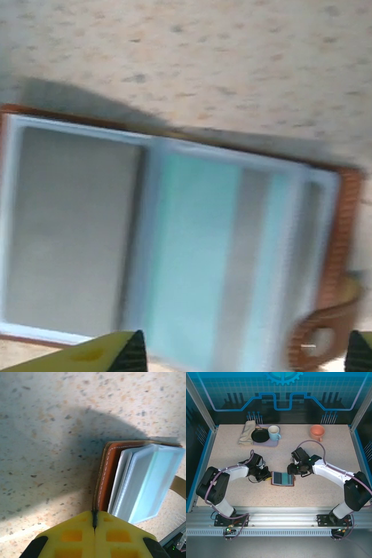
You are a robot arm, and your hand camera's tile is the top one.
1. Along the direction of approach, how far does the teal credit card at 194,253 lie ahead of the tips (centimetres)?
8.1
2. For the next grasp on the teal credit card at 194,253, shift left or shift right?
left
